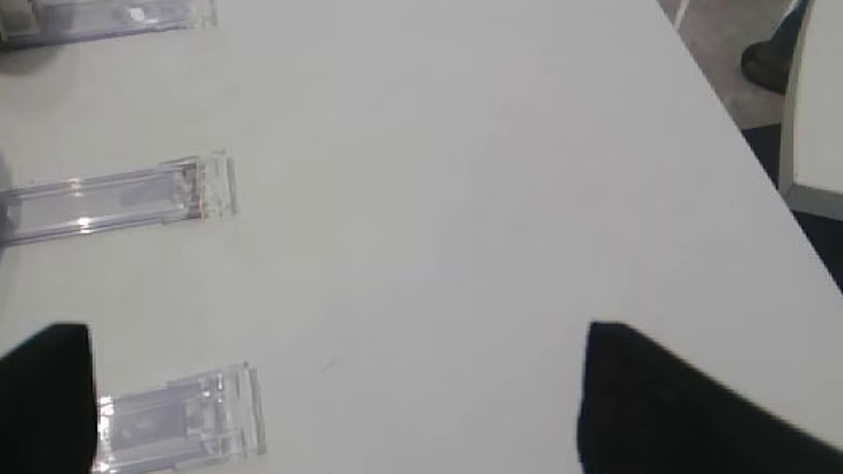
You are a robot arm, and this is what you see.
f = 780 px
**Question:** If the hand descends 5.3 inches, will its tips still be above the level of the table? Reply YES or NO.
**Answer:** YES

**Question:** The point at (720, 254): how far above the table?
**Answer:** Approx. 0.0 inches

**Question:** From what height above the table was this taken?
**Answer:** Approx. 12.5 inches

